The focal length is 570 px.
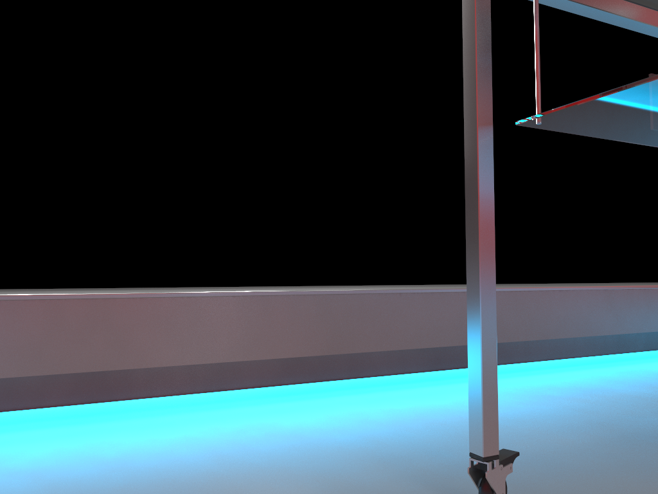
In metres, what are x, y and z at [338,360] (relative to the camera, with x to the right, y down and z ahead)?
(0.03, 0.32, 1.58)

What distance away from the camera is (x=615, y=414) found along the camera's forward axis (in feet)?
3.84

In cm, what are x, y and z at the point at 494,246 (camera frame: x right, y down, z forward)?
(20, 0, 68)

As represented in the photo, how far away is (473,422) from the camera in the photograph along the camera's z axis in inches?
26.4

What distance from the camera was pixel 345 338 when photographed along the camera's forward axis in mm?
1372

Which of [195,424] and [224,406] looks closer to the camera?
[195,424]

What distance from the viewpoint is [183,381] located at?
139cm

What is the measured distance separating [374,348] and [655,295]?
3.60 ft

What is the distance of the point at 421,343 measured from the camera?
4.83ft

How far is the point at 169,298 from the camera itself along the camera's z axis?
1191mm

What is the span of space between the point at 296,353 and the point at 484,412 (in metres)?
0.70

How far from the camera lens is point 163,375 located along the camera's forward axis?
137 centimetres

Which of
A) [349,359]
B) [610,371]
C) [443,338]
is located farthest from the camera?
[610,371]

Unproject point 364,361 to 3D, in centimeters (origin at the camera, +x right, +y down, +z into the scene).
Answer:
(10, 32, 162)

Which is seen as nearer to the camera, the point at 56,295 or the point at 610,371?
the point at 56,295

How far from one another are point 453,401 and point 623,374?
670 millimetres

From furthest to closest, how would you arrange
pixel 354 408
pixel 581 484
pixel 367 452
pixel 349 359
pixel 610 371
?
pixel 610 371, pixel 349 359, pixel 354 408, pixel 367 452, pixel 581 484

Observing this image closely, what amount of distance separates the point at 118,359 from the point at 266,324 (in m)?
0.32

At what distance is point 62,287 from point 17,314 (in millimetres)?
806

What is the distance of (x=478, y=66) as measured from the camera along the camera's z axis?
0.68 m

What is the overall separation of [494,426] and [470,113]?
0.37m

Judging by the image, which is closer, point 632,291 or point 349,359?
point 349,359

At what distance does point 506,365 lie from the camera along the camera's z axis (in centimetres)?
182
